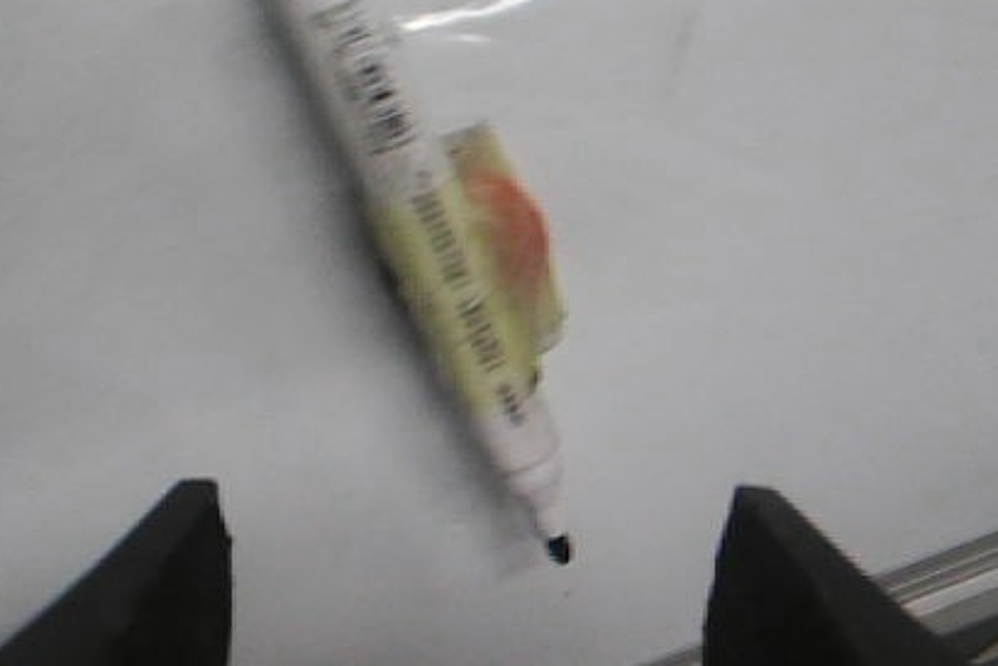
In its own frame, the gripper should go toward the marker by 0.9 cm to the left and 1.0 cm up.
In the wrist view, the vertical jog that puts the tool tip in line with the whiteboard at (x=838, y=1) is 3.3 cm up.
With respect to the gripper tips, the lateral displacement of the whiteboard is 7.0 cm to the right.
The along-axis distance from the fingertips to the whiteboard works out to 12.5 cm.
